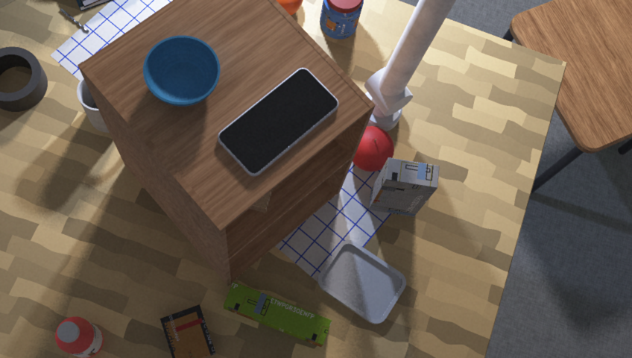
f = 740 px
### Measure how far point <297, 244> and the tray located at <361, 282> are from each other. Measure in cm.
13

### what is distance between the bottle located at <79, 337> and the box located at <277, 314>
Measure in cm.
32

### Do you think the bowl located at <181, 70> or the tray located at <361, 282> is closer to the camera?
bowl

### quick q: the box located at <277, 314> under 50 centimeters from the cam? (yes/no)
no

